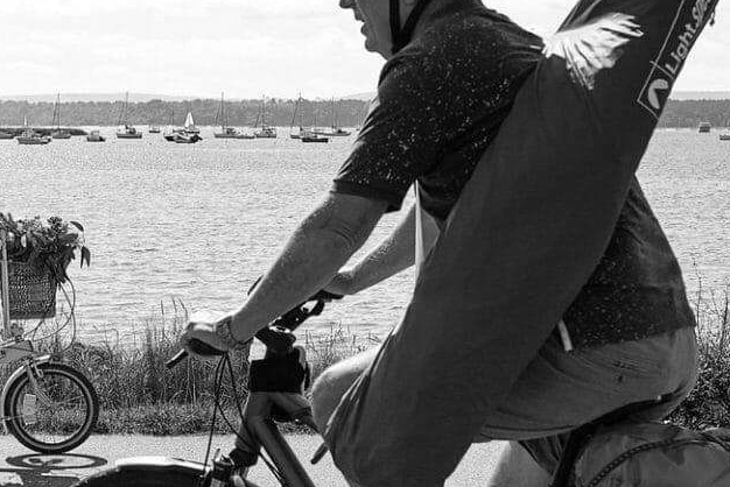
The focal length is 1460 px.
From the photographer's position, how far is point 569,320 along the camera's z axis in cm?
303

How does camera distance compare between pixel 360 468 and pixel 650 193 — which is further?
pixel 650 193

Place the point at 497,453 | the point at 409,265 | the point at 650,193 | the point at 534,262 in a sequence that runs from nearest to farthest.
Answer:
1. the point at 534,262
2. the point at 409,265
3. the point at 497,453
4. the point at 650,193

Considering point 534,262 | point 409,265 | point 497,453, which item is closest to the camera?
point 534,262

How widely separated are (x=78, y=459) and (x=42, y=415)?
0.52 m

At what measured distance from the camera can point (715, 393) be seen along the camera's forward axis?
923 cm

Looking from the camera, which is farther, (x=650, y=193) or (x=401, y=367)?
(x=650, y=193)

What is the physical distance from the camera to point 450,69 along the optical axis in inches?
117

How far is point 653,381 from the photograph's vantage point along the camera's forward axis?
10.1 ft

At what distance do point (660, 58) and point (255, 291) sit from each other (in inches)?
36.7

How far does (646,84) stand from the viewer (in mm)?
2874

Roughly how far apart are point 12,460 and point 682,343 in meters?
5.50

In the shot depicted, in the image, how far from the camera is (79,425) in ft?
27.3

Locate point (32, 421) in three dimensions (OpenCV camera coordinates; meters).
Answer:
(-1.94, 1.04, 8.32)

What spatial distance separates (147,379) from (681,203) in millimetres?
59341

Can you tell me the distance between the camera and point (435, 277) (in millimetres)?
2918

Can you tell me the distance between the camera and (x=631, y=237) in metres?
3.07

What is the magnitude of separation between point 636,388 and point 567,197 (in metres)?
0.47

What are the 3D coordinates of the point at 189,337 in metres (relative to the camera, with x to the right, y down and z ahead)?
(-0.40, 0.21, 3.30)

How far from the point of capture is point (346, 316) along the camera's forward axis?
788 inches

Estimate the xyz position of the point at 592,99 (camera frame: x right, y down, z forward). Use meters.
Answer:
(0.42, -0.27, 2.83)

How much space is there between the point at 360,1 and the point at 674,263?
865 mm

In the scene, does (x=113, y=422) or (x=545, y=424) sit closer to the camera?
(x=545, y=424)
